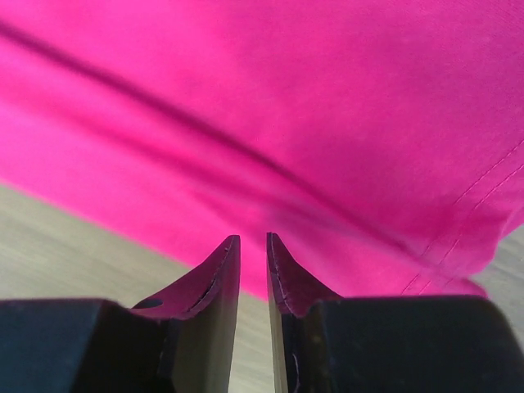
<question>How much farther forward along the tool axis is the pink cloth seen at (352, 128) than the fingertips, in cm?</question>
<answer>3.2 cm</answer>
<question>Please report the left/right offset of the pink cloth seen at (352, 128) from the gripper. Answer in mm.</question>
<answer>Right: 44 mm</answer>
